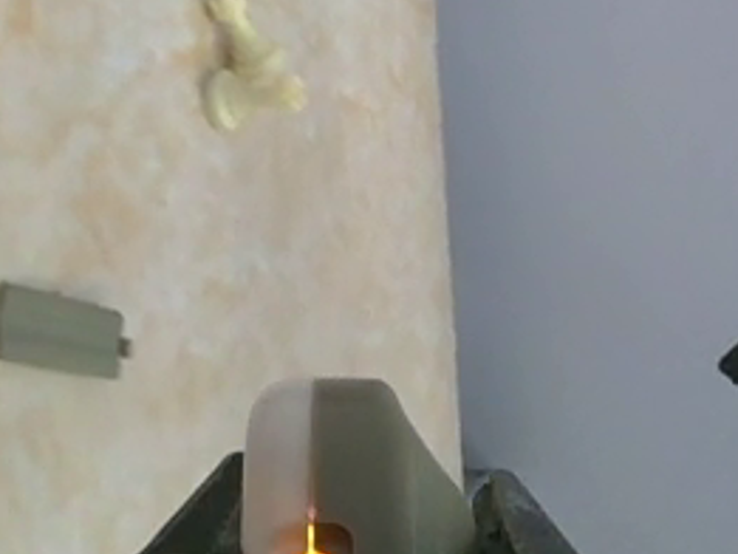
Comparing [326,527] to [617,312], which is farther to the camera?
[617,312]

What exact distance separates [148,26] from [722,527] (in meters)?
0.54

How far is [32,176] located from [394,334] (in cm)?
33.1

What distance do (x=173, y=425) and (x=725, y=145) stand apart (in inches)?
18.01

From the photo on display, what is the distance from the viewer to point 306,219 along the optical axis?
1.946 ft

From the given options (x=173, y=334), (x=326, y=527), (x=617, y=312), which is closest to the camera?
(x=326, y=527)

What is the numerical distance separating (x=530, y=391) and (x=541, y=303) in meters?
0.06

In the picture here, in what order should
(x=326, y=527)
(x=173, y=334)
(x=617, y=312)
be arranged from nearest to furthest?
(x=326, y=527)
(x=173, y=334)
(x=617, y=312)

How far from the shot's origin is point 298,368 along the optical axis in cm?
57.8

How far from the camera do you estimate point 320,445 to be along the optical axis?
0.356 feet

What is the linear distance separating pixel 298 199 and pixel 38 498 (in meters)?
0.23

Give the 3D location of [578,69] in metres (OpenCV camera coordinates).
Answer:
(0.137, -0.136, 0.811)

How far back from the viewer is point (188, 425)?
0.48 m

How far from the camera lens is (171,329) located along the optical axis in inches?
18.54

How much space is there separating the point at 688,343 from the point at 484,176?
0.18m

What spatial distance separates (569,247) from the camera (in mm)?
827

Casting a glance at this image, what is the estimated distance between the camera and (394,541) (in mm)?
104

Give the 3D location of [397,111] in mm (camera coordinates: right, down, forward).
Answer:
(16, -95, 713)

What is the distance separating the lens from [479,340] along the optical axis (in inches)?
33.83

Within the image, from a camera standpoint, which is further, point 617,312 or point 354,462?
point 617,312

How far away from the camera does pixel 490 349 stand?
0.86 metres

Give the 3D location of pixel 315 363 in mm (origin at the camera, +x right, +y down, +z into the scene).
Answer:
(-26, 43, 597)

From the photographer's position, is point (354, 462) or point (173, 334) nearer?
point (354, 462)
